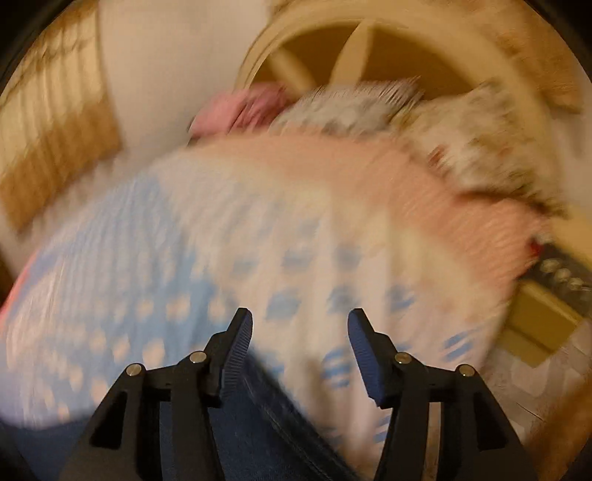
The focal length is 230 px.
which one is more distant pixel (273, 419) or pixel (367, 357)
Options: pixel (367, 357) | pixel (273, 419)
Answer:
pixel (273, 419)
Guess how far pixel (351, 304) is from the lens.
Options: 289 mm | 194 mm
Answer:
194 mm
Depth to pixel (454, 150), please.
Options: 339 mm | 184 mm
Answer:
339 mm
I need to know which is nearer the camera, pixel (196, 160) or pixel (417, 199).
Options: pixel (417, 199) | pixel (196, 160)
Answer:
pixel (417, 199)
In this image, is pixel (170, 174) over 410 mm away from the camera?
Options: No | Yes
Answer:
Yes
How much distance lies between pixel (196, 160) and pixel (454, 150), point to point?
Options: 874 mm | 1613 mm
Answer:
874 mm
